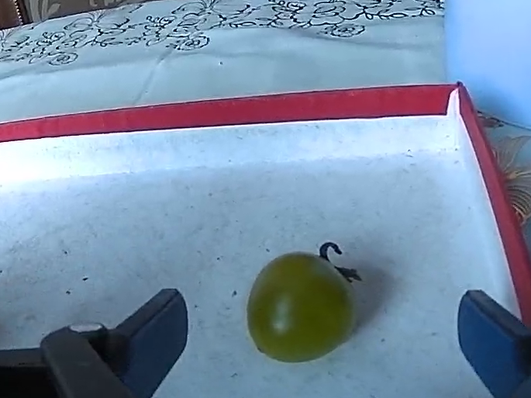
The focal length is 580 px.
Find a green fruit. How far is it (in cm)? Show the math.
Location: (298, 313)
Endpoints: (246, 320), (351, 292)
Size in the image = √((351 − 246)² + (320 − 292)²) = 109 px
Physical size ≈ 3.4 cm
Depth = focal length × physical size / size in the image = 580 × 3.4 / 109 = 18.1 cm
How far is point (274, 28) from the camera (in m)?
0.440
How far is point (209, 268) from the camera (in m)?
0.221
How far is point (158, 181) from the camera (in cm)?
27.4
